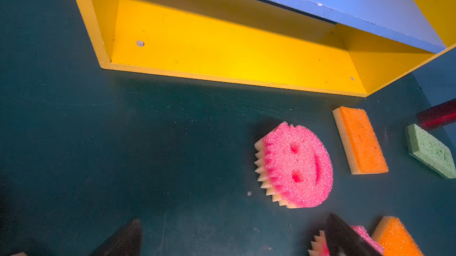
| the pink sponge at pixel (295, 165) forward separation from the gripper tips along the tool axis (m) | 0.117 |
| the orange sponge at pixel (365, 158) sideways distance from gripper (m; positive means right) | 0.230 |
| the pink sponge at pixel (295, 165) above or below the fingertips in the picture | above |
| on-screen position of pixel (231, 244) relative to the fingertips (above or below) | below |
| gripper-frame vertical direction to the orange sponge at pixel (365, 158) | down |
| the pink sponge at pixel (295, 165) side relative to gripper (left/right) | right |
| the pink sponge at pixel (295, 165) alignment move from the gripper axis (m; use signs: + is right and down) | 0.081, 0.063 |
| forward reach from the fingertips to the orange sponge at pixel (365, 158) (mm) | 185 |
